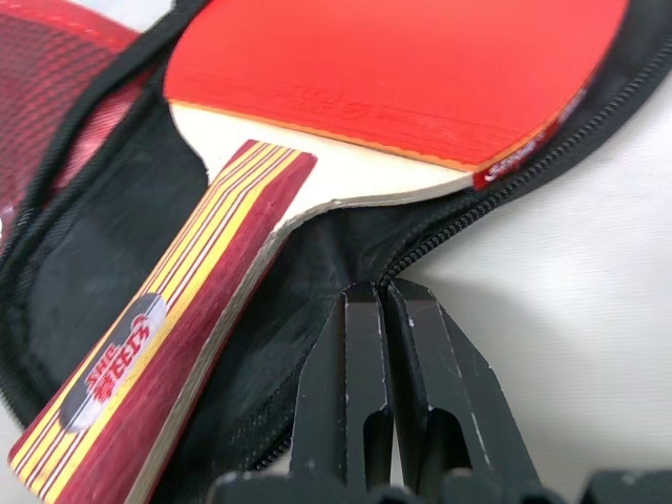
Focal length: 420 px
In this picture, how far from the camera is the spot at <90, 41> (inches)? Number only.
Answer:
7.0
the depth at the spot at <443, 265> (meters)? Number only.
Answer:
0.111
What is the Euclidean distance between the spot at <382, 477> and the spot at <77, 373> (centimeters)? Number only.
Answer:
7.9
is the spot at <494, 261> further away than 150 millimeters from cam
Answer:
no
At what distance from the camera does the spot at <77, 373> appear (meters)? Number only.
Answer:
0.099
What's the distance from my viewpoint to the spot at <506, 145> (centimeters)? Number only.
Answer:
9.3
